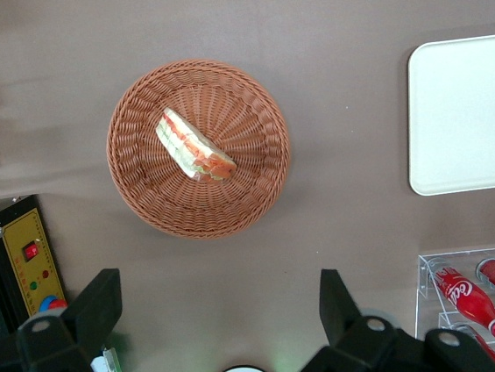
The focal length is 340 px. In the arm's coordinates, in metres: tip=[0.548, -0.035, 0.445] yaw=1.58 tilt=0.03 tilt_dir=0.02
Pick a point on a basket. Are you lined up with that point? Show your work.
Basket: pixel (212, 93)
Where the gripper would land: (239, 146)
Error right in the picture ≈ -0.043 m
Error up in the picture ≈ 0.089 m
Picture right, in the arm's axes = (cos(yaw), sin(yaw)) = (cos(1.58), sin(1.58)) = (-0.009, 1.000)
Picture up, in the arm's axes = (-sin(yaw), cos(yaw)) = (-1.000, -0.009)
Move = error right * picture right + error up * picture up = -0.043 * (-0.009, 1.000) + 0.089 * (-1.000, -0.009) = (-0.089, -0.044) m
Goal = tip + move = (0.548, -0.035) + (-0.089, -0.044) = (0.459, -0.079) m
Length of the move = sqrt((-0.089)^2 + (-0.044)^2) = 0.099 m
Lined up (within 0.02 m)? 0.099 >= 0.02, so no
